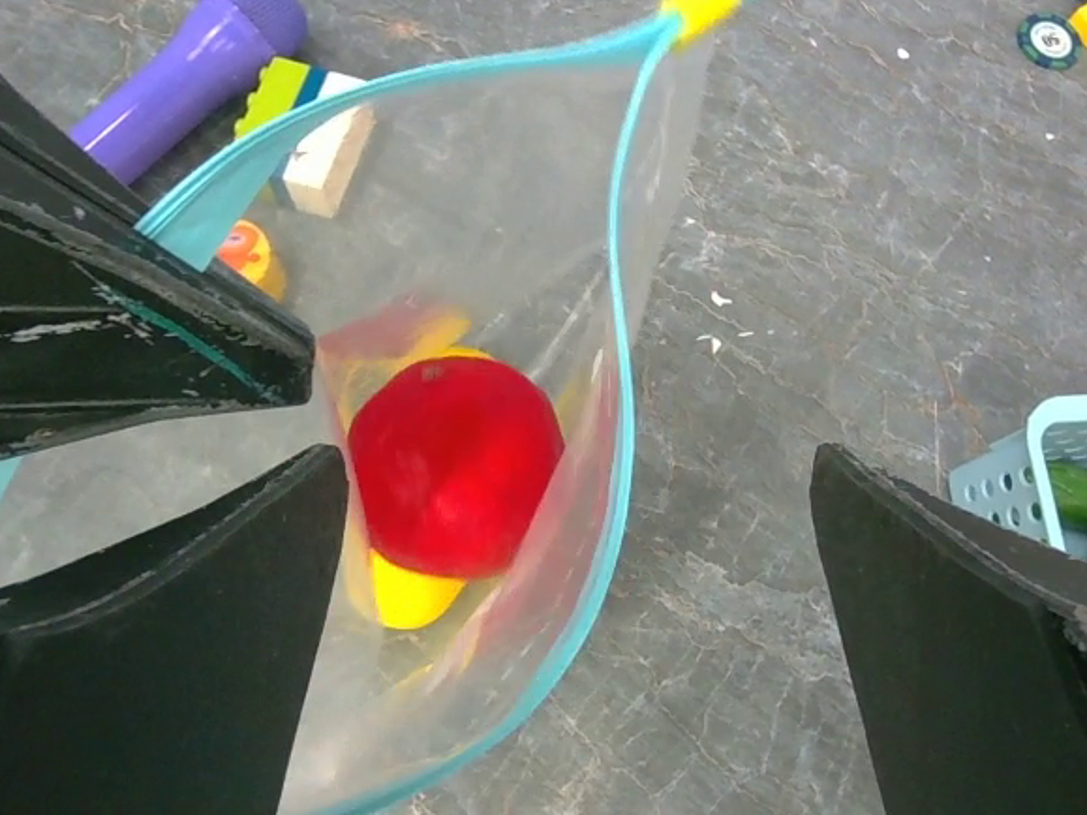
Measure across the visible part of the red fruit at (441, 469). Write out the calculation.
Actual span ≈ 7.3 cm
Opposite edges: (400, 566), (490, 359)
Apparent span = √((490 − 400)² + (566 − 359)²) = 226 px
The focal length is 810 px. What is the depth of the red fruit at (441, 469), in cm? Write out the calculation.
Distance from the camera = focal length × actual span / apparent span = 810 × 7.3 / 226 = 26.2 cm
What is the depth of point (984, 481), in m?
0.36
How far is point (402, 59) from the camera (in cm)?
44.4
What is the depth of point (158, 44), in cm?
43.2
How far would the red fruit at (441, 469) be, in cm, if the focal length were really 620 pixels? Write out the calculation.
Distance from the camera = focal length × actual span / apparent span = 620 × 7.3 / 226 = 20.0 cm
